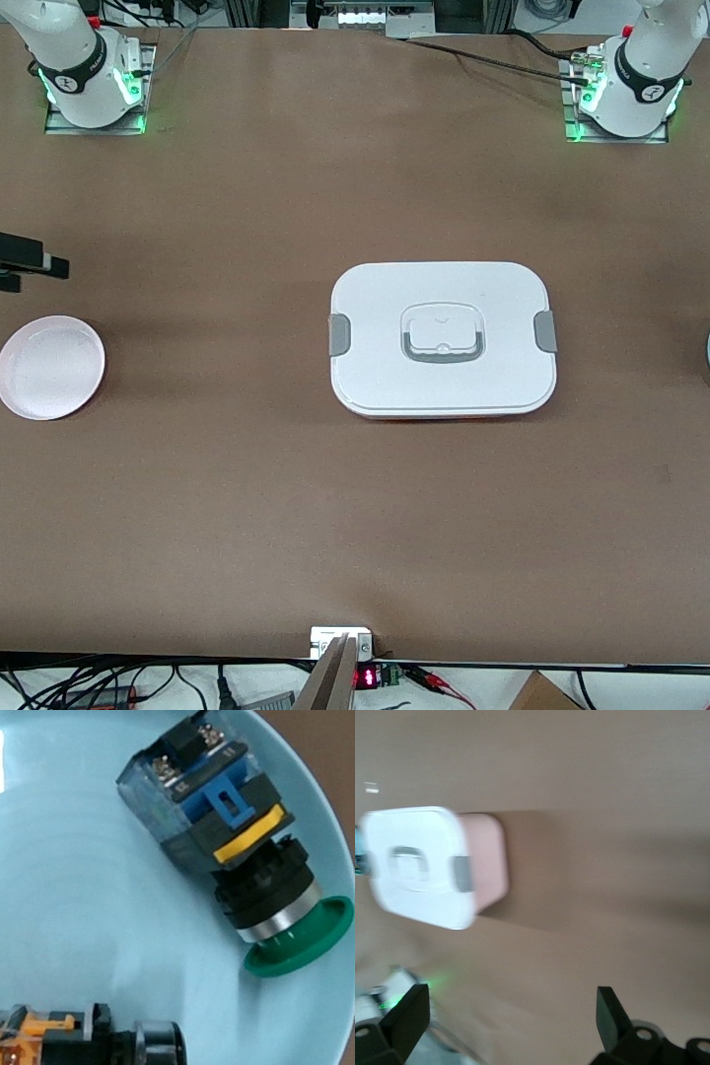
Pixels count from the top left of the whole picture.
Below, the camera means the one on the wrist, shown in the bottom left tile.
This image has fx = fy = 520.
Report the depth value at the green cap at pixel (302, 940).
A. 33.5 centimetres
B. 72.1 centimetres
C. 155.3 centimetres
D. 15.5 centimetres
D
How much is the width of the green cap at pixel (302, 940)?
1.2 centimetres
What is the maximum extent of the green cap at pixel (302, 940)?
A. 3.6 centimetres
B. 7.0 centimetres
A
